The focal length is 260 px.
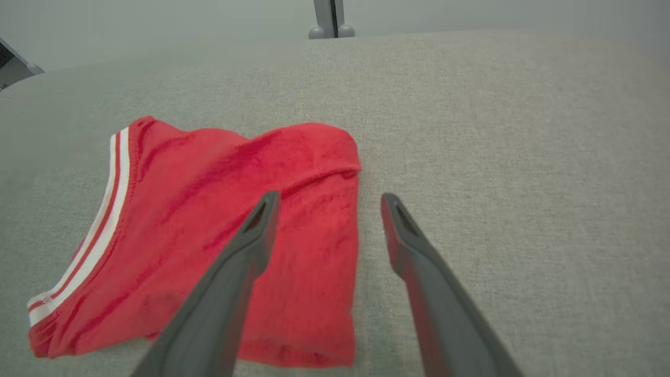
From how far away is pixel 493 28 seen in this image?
53.3 cm

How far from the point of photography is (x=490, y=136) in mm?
210

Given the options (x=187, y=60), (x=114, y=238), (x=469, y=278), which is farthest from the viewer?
(x=187, y=60)

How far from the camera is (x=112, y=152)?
0.201 m

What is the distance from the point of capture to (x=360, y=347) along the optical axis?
5.83 inches

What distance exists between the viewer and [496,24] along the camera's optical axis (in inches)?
20.74

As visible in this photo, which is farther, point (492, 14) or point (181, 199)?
point (492, 14)

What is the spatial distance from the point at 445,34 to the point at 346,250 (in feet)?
1.041

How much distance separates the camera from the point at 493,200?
0.593ft

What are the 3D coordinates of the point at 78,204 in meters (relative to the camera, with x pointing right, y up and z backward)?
(-0.236, -0.019, -0.228)

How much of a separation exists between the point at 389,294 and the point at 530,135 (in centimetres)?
17.6

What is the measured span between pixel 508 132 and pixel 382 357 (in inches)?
7.77

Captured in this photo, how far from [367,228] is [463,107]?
148 millimetres

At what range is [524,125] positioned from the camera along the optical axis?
214 mm

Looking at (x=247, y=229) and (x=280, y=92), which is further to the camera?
(x=280, y=92)

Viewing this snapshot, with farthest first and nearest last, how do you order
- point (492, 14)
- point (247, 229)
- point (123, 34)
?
point (123, 34) → point (492, 14) → point (247, 229)

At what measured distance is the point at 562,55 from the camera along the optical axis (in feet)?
0.872

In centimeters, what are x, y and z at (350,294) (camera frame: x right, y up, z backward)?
(1.0, -6.2, -14.5)

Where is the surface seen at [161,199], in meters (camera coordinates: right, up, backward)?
(-0.120, -0.010, -0.176)

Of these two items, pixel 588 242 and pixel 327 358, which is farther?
pixel 588 242

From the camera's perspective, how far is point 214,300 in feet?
0.200

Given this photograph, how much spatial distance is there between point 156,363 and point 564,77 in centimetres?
35.8

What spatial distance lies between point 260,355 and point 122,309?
0.288 feet
